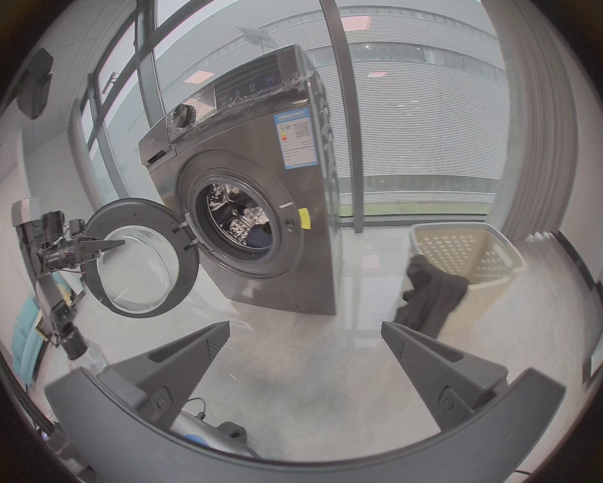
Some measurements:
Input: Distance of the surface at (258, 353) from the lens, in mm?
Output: 571 mm or so.
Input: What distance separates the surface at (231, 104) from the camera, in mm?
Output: Its depth is about 245 mm.
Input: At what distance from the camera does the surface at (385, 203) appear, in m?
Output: 1.063 m or so.
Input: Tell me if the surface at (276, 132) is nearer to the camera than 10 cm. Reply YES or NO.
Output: NO
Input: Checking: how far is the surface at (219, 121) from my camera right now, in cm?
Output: It's 27.6 cm away.
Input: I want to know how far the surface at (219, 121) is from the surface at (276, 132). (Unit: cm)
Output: It comes to 13.4 cm.
